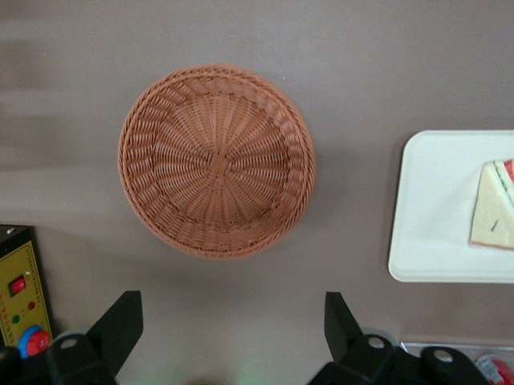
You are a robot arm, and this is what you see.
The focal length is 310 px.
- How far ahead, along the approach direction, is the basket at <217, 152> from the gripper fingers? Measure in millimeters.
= 343
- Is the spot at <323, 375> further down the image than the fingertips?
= yes
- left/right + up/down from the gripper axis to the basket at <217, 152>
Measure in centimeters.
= 5.2 left and 6.6 up
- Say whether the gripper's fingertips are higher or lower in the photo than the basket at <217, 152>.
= lower
